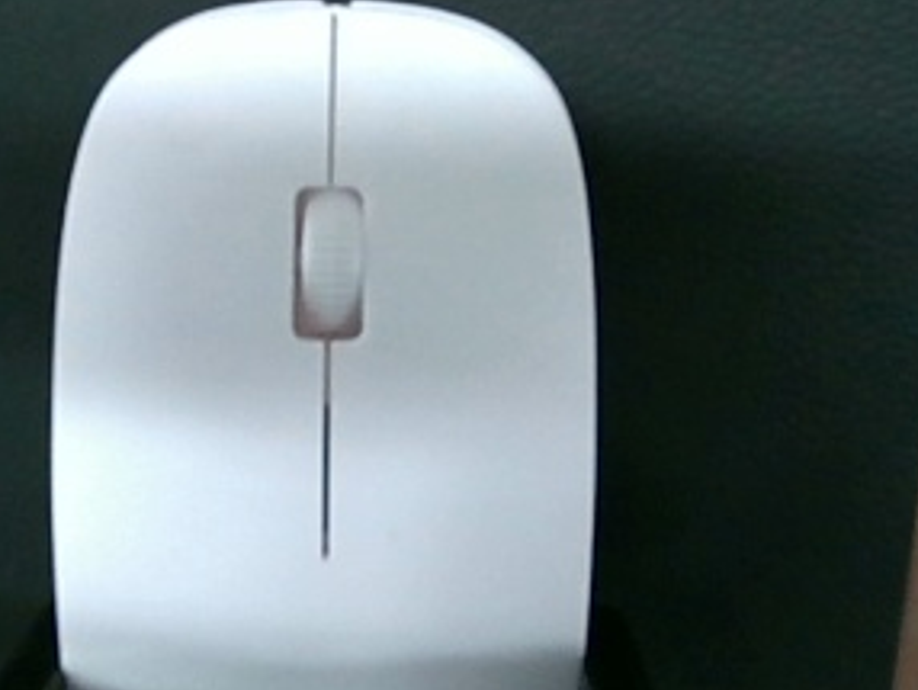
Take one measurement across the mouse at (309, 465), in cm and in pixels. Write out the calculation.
True size ≈ 5.8 cm
Edges: (52, 465), (595, 465)
Apparent size = 595 - 52 = 543 px
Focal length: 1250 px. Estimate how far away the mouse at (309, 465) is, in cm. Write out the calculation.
Depth = focal length · true size / apparent size = 1250 · 5.8 / 543 = 13.4 cm
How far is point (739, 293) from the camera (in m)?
0.159
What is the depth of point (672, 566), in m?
0.166
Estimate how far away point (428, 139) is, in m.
0.133
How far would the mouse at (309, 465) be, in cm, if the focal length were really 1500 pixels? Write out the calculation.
Depth = focal length · true size / apparent size = 1500 · 5.8 / 543 = 16.0 cm
